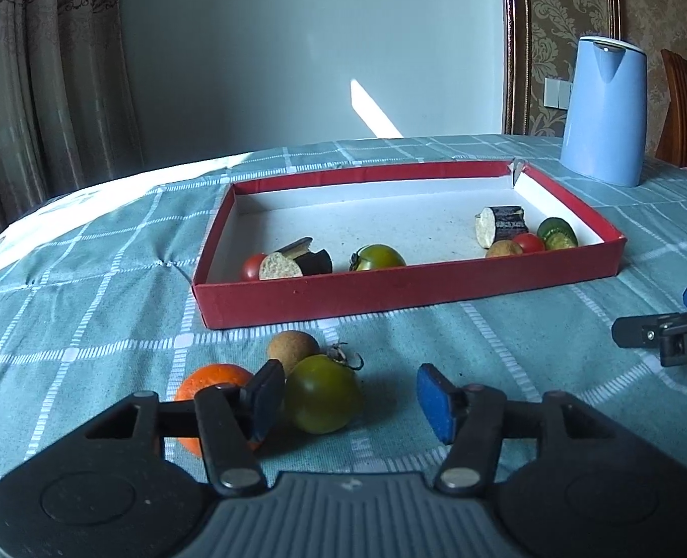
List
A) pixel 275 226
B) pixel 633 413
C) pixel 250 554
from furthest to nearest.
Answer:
pixel 275 226, pixel 633 413, pixel 250 554

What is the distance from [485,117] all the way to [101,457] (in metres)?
1.198

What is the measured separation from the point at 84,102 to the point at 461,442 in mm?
1273

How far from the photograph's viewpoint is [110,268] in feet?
0.966

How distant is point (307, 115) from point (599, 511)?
46.28 inches

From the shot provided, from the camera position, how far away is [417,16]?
880 millimetres

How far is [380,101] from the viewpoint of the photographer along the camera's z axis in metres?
1.037

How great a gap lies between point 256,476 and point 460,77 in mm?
1160

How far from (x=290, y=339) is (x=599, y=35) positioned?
123.4 centimetres

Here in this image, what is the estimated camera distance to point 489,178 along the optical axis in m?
0.385

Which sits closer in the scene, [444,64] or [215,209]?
[215,209]

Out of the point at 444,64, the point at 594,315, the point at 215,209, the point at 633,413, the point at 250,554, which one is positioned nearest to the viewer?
the point at 250,554

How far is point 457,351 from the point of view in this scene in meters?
0.197

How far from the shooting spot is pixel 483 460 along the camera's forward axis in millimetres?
64

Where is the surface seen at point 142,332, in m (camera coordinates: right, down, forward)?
(-0.131, 0.035, 0.218)

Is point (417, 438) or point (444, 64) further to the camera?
point (444, 64)

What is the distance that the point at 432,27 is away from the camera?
2.924ft

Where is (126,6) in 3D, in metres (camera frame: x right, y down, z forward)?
(-0.741, -0.922, 0.858)

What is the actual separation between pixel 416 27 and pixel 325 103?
36.6 cm

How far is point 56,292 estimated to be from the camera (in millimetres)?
264

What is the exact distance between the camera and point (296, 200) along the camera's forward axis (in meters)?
0.369

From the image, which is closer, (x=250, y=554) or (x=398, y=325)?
(x=250, y=554)

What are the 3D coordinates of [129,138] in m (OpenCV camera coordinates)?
(-0.745, -0.488, 1.085)
